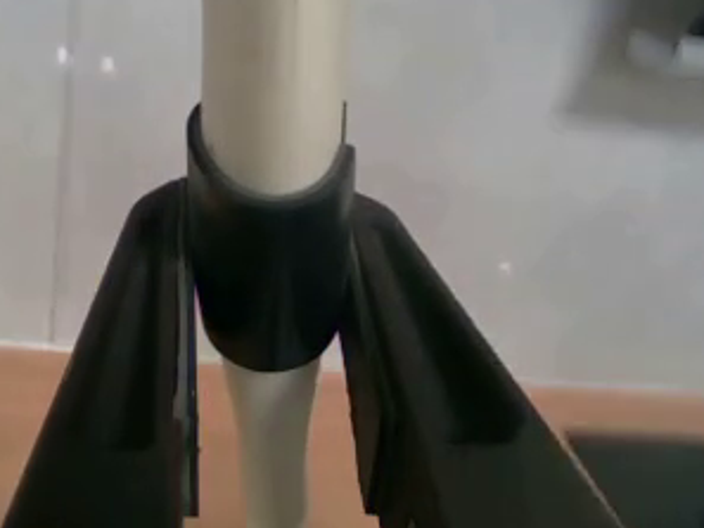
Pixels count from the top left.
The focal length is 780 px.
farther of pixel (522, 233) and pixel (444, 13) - pixel (522, 233)
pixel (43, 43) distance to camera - 22.5 inches
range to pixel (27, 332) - 28.0 inches
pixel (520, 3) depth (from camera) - 26.2 inches
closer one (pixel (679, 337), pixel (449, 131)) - pixel (449, 131)
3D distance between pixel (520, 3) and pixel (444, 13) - 2.5 inches
